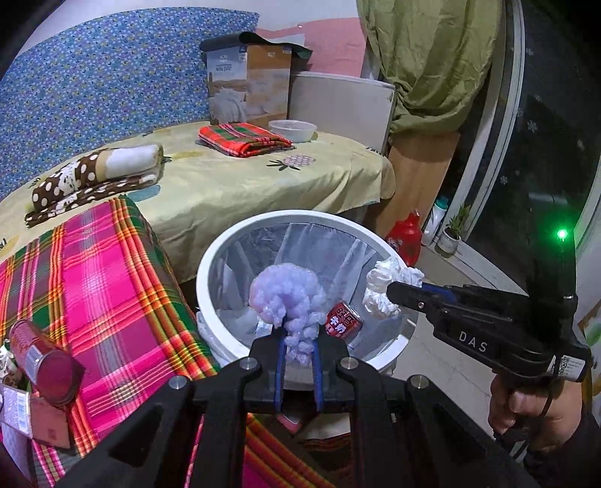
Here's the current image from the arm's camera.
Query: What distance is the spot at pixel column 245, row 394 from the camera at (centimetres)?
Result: Roughly 6.6 cm
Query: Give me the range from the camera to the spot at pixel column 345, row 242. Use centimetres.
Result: Roughly 33.2 cm
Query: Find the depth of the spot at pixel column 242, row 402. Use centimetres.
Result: Roughly 6.2 cm
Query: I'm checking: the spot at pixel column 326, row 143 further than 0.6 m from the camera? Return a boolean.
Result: True
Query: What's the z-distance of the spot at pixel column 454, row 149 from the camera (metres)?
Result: Roughly 0.716 m
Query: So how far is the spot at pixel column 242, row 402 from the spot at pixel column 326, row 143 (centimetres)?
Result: Roughly 109.5 cm
